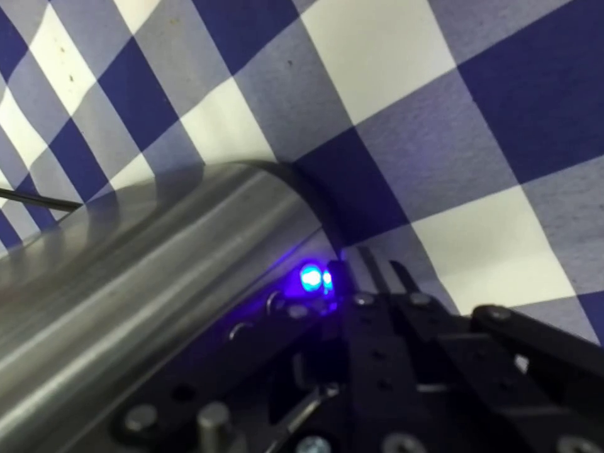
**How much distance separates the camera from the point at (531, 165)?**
6.1 in or so.

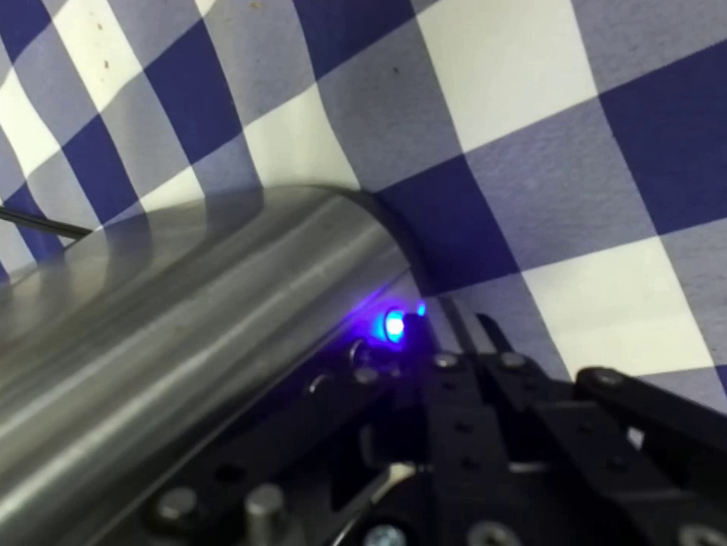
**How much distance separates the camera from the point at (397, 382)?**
4.9 in or so.

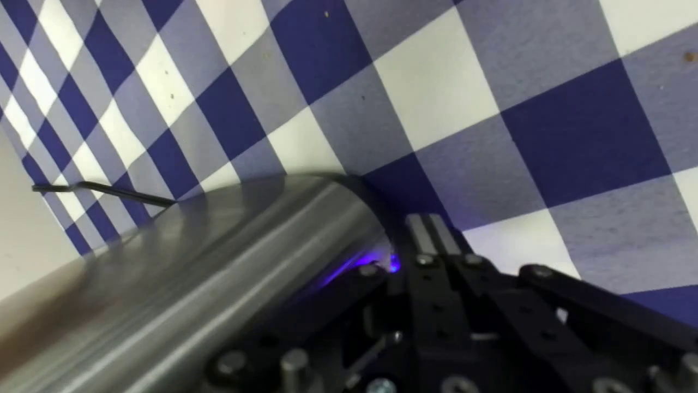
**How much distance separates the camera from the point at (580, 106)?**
5.8 in or so.

